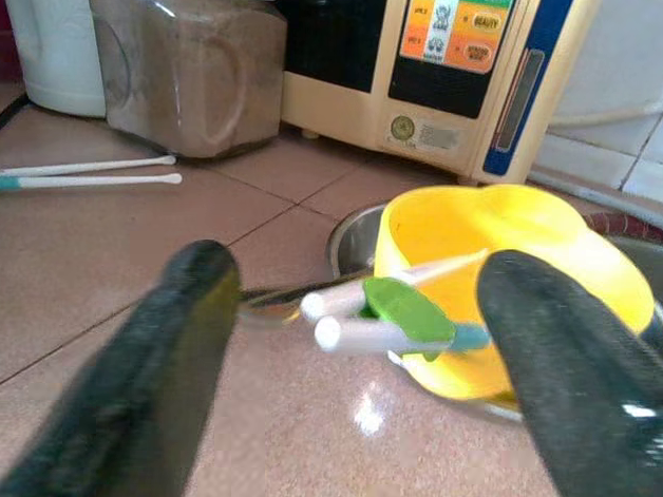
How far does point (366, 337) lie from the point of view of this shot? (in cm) 10.1 cm.
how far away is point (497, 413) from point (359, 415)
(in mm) 52 mm.
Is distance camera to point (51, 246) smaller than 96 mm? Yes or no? No.
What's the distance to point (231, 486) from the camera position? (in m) 0.137 m.
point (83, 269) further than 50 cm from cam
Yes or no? No.
